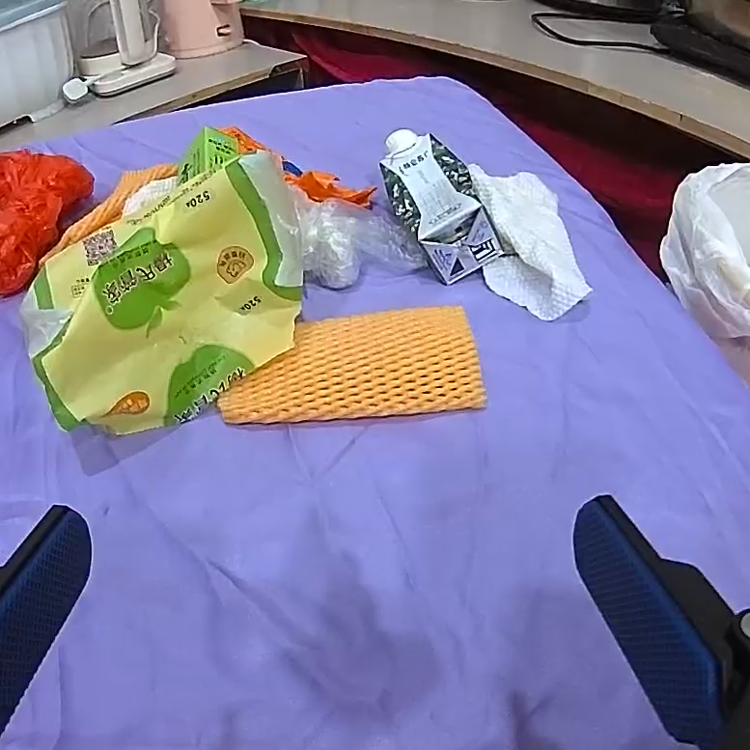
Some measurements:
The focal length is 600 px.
**As the image shows it, is the yellow-green wrapper left or right of the red plastic bag at [22, 216]?**
Right

**Pretend the robot grabs the white tissue and brings it to the red plastic bag at [22, 216]. Does the gripper carry it left or right in the frame?**
Left

**Which way must the red plastic bag at [22, 216] move to reach the milk carton at [437, 221], left or right?**
Right

**Is the yellow-green wrapper too wide to fit between gripper fingers that open to 4 inches? (yes/no)**
Yes

